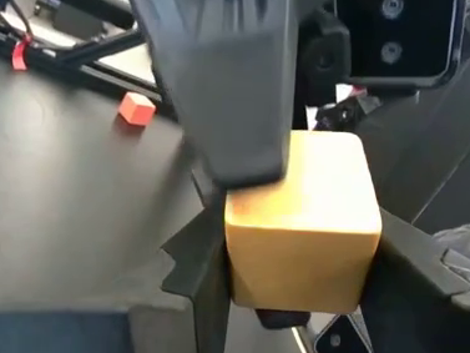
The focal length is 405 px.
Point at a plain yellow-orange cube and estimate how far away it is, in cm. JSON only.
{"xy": [302, 221], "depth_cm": 6.9}
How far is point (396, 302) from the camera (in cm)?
7.5
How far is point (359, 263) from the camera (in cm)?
7.4
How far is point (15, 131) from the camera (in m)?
0.38
